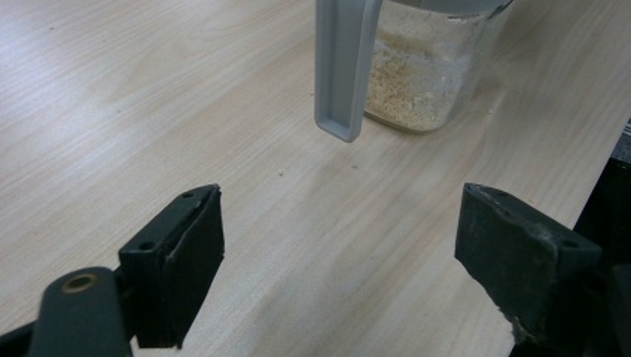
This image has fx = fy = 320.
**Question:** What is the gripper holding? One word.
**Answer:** Nothing

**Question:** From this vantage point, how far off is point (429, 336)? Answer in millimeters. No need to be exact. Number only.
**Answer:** 123

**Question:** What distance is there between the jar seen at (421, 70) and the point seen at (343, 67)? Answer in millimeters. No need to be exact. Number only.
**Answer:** 41

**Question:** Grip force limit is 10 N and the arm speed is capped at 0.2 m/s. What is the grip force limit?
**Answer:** The grip force limit is 10 N.

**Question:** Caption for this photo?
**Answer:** An open robot gripper reaches over a tabletop toward a clear, handled container of grainy material.

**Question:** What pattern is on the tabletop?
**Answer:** It has a light wood-grain pattern of fine streaks.

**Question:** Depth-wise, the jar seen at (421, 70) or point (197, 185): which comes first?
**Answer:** jar seen at (421, 70)

